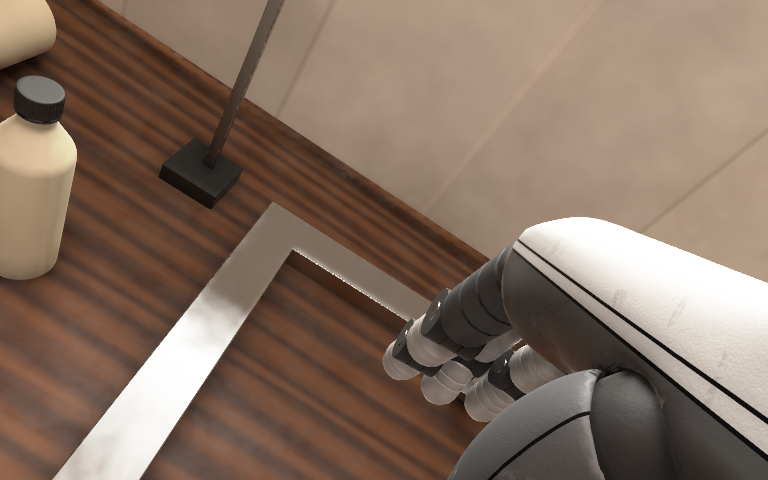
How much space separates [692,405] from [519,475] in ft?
0.104

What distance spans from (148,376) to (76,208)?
0.239m

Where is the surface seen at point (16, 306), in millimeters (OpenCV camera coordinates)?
(-358, 65, 537)

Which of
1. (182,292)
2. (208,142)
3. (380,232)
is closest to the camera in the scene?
(182,292)

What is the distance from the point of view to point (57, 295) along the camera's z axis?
0.563m

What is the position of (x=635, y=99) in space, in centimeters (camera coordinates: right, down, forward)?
(33.0, -18.4, 72.4)

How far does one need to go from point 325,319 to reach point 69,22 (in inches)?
23.52

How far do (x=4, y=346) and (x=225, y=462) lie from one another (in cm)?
23.1

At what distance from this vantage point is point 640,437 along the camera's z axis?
8.9 centimetres

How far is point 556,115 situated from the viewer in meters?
0.764

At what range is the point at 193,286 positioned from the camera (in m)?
0.650

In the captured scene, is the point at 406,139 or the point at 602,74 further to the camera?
the point at 406,139

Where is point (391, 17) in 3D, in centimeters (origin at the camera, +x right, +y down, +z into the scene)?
(1.0, -30.1, 74.5)

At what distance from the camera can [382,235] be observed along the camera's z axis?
0.884 metres

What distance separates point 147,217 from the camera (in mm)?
679

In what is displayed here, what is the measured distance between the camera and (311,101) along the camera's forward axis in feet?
2.794

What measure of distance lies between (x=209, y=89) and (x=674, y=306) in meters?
0.905

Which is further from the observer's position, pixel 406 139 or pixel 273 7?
pixel 406 139

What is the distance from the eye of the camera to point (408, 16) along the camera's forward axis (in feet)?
2.423

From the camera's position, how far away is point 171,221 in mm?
693

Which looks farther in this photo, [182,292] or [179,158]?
[179,158]

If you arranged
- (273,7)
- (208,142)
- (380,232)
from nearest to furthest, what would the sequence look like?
(273,7) → (208,142) → (380,232)

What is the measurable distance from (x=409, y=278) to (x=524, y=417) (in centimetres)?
74.8
